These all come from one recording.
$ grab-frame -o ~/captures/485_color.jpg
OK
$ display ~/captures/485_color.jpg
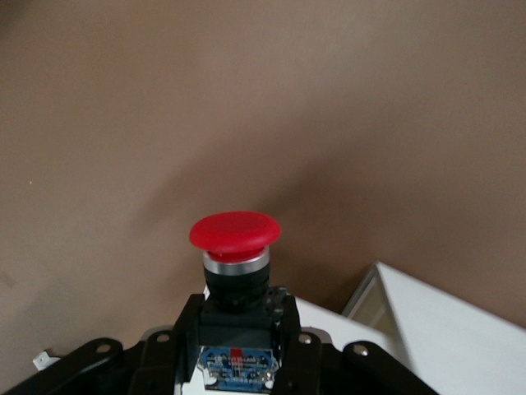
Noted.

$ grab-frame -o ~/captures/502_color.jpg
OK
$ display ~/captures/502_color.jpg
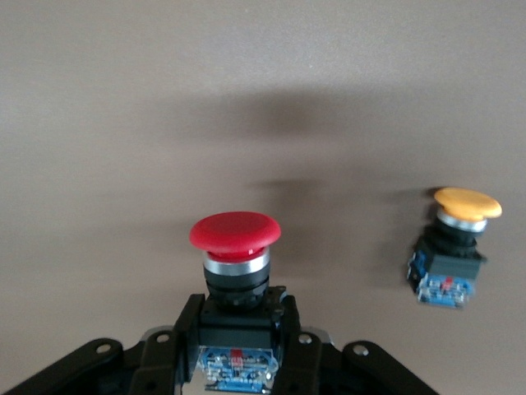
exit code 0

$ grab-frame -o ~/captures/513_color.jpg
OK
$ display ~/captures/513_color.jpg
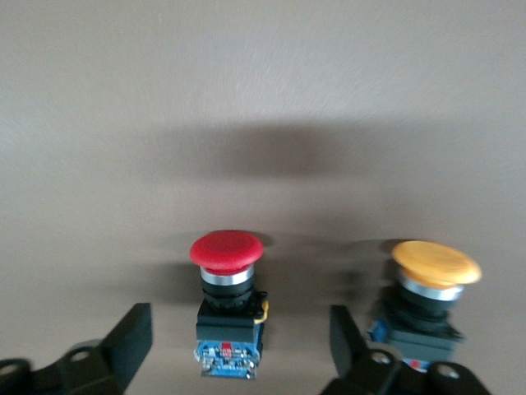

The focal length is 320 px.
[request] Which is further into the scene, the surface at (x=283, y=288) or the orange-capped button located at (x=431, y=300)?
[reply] The surface at (x=283, y=288)
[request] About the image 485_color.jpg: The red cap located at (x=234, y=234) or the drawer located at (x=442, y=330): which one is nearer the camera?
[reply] The red cap
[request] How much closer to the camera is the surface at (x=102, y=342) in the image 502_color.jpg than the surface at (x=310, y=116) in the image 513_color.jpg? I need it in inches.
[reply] 2.2 inches
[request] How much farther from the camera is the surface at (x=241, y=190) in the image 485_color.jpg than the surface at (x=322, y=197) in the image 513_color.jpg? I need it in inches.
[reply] 11.0 inches
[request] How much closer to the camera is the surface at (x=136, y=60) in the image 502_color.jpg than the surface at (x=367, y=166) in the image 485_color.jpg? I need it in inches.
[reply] 8.1 inches
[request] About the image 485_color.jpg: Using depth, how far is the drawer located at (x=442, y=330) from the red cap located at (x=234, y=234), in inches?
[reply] 13.9 inches
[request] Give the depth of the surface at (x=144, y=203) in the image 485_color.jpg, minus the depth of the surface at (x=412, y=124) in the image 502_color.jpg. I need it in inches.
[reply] 10.8 inches
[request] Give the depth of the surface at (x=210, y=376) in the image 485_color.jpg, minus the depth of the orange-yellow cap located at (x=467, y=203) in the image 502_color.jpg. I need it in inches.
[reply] -2.3 inches
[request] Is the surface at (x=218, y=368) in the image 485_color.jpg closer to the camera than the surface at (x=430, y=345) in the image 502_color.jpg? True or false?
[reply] True
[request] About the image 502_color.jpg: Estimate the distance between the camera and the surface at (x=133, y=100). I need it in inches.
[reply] 8.9 inches
